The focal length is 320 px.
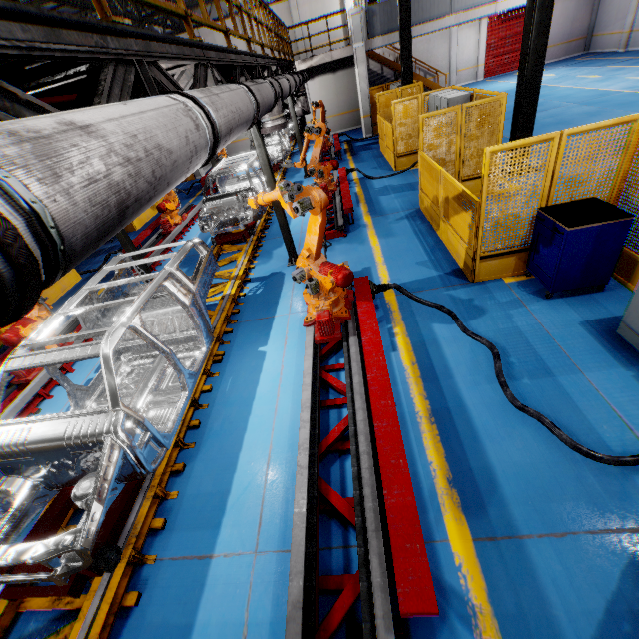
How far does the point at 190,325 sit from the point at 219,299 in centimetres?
200

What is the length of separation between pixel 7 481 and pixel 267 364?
10.9 ft

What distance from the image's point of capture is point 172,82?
311 cm

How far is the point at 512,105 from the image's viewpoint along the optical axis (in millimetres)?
16531

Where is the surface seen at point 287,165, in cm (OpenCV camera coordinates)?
(-111, -527, 1091)

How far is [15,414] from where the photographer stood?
5332 mm

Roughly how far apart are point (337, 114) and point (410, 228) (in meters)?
17.1

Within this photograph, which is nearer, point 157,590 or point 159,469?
point 157,590

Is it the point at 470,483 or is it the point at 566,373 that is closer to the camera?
the point at 470,483

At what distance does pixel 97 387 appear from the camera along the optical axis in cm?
506

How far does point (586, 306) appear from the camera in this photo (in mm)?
4820

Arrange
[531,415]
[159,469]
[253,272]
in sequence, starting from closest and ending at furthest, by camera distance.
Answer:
[531,415]
[159,469]
[253,272]

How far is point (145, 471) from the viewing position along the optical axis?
137 inches

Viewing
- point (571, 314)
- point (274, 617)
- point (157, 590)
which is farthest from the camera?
point (571, 314)

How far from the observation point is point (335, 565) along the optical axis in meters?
3.00

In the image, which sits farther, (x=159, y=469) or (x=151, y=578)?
(x=159, y=469)

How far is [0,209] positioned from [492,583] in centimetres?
386

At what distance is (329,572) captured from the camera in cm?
297

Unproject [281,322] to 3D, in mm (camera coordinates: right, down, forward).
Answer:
(-745, 68, 6191)

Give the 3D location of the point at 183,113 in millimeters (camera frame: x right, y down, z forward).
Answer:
(-881, -1332, 2064)

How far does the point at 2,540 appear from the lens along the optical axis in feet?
10.4

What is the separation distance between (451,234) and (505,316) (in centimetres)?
233

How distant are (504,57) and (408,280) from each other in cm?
3073
